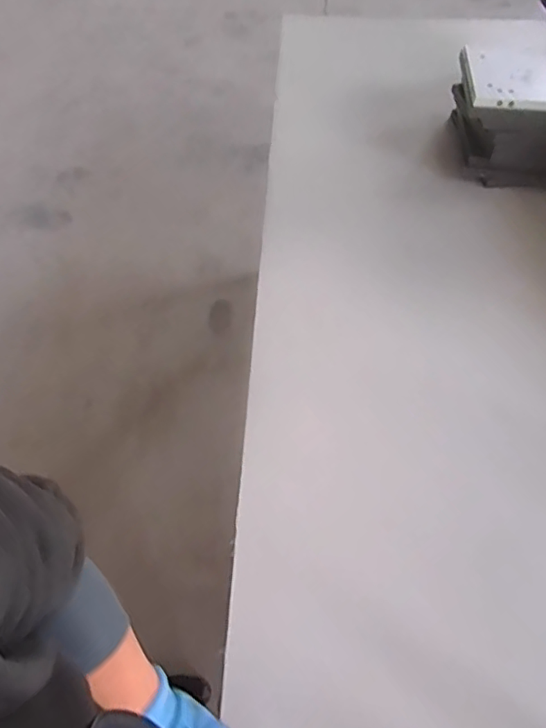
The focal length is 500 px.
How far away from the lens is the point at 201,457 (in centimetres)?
154.5

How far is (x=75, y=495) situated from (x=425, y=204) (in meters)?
1.298

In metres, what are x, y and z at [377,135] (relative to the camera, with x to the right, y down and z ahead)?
(0.236, -0.513, 1.108)

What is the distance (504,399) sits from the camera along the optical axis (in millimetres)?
843

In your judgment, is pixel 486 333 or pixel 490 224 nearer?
pixel 486 333

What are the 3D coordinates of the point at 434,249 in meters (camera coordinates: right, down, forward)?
(0.314, -0.222, 0.962)

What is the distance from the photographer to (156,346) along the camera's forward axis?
5.937 feet

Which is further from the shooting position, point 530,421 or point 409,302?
point 409,302

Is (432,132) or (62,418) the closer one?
(432,132)

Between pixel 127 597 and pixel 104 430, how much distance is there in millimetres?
534

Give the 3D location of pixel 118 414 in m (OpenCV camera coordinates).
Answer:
(-0.524, 0.169, 1.686)

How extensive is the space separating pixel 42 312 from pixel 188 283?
0.572 m

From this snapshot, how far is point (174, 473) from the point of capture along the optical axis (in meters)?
1.540

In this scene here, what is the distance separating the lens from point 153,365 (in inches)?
69.63

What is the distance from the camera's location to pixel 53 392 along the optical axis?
1.751m

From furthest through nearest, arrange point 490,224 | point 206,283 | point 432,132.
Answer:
point 206,283 > point 432,132 > point 490,224

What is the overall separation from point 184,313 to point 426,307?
1126mm

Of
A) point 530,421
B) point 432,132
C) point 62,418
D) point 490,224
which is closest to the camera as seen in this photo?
point 530,421

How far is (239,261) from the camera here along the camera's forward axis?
1935 millimetres

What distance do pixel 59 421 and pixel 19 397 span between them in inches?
7.20

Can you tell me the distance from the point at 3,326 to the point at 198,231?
843 mm

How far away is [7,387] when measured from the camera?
68.92 inches

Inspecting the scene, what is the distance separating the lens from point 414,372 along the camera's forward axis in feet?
2.985
